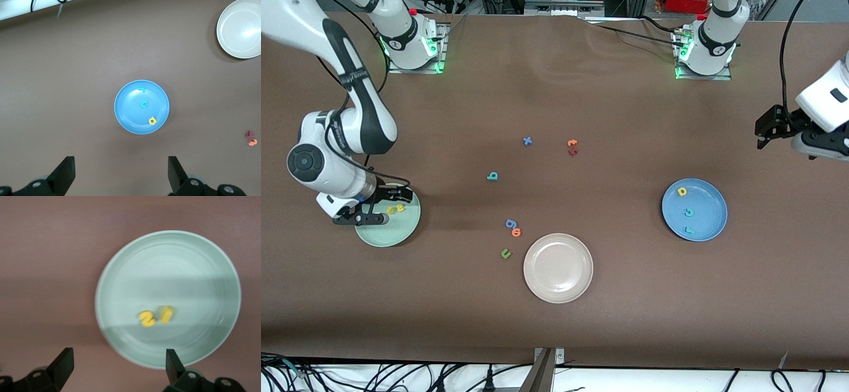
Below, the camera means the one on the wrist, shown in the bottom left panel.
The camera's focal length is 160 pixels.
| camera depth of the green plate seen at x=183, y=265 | 8.9 in |
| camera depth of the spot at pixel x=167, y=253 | 8.6 in |
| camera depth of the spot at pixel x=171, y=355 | 5.2 in |
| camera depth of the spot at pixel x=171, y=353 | 5.3 in |
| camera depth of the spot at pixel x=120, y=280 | 8.9 in |
